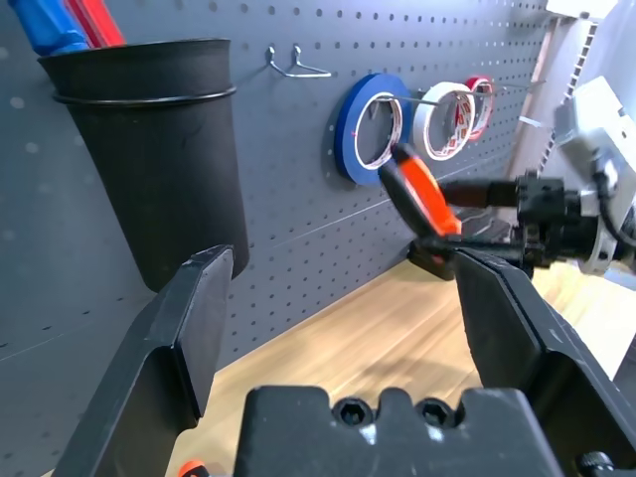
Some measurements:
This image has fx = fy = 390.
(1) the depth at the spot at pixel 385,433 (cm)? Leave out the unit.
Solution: 5.5
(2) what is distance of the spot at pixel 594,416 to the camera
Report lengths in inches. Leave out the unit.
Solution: 2.7
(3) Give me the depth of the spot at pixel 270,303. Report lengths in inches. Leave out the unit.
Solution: 16.5
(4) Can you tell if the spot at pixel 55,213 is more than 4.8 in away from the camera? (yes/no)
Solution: Yes.
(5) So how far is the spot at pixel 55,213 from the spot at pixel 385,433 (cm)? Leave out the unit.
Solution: 25.8
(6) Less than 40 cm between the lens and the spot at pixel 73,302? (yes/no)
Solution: Yes.
